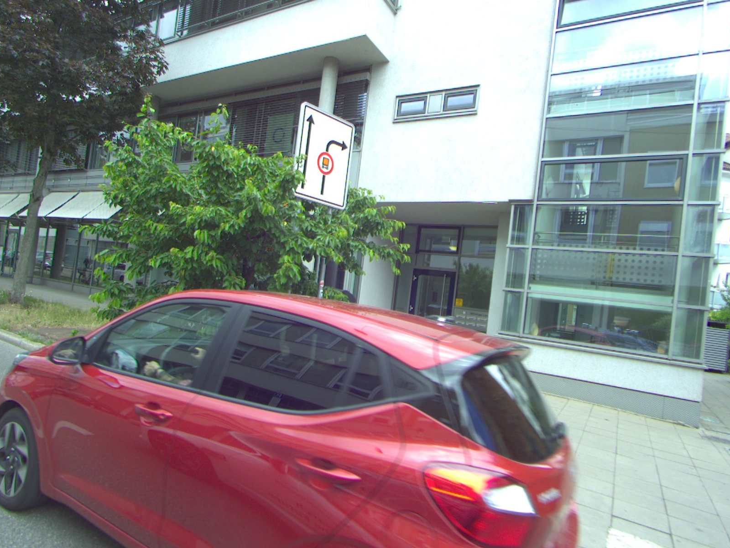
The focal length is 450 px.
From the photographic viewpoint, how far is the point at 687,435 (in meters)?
7.20

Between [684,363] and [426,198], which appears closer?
[684,363]

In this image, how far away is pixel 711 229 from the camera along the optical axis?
26.7 feet

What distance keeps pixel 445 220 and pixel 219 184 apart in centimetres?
812

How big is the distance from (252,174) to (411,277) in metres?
9.90

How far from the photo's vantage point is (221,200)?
5890 millimetres

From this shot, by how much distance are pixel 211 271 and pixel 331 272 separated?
23.2 feet

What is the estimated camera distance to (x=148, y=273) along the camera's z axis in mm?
6180

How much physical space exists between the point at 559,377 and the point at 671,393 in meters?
1.77

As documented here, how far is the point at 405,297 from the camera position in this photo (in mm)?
14737

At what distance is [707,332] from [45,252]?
23.1 m

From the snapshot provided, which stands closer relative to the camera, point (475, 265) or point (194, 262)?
point (194, 262)

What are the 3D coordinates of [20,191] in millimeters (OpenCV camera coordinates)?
(-16405, -3803, 20689)

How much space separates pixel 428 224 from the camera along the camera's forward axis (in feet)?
44.1

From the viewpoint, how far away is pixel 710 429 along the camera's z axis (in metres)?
7.91

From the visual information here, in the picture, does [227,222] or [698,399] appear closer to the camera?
[227,222]

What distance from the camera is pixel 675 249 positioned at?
33.4 ft

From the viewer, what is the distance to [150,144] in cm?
585

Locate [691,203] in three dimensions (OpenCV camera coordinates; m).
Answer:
(5.69, -1.18, 8.23)

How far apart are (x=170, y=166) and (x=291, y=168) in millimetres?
1876

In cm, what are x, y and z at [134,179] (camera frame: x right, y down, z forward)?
(-333, -131, 638)

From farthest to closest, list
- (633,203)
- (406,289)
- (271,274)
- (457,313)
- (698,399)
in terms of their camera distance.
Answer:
(406,289) > (457,313) > (633,203) > (698,399) > (271,274)

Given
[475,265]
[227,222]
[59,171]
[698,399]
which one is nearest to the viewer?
[227,222]
